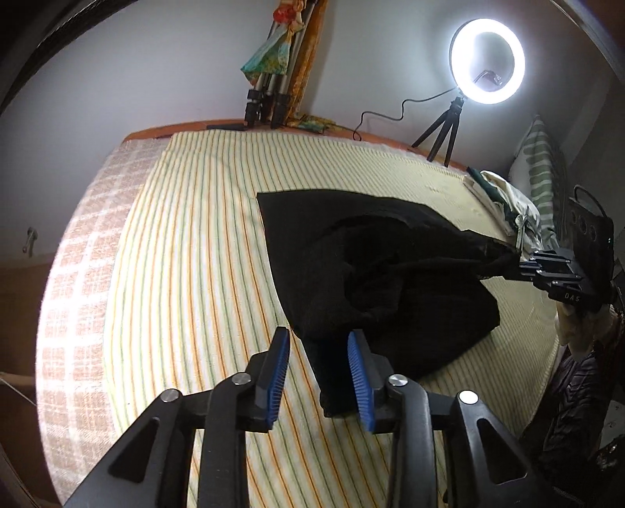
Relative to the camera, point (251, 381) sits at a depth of 7.2 centimeters.
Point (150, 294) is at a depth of 16.7 centimeters.
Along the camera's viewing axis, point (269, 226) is 22.7 centimeters out.
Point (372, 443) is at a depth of 14.3 centimeters.
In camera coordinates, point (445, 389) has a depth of 18.0 centimeters.
